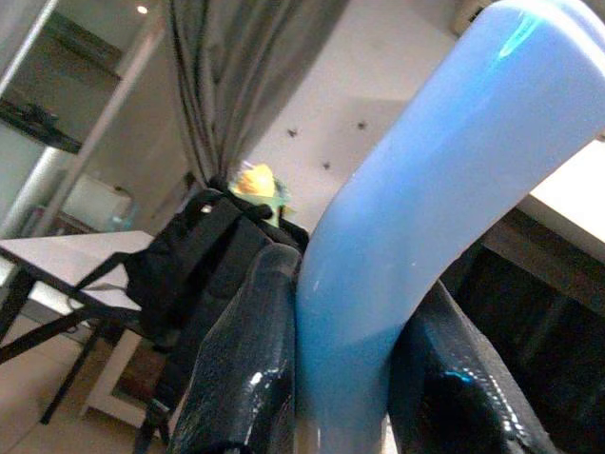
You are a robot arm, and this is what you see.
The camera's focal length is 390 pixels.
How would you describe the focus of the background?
Soft and somewhat blurred.
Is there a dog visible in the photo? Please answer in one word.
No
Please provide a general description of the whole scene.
A smooth, glossy, pale blue curved object extends between the dark jaws of a gripper in the foreground. Behind it is an indoor room seen at a tilt, with a black bag, a grey curtain, a pale wall and a light-topped table with dark legs.
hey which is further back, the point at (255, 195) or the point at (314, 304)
The point at (255, 195).
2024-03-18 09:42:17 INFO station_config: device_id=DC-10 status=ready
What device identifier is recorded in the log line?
The recorded device identifier is DC-10.
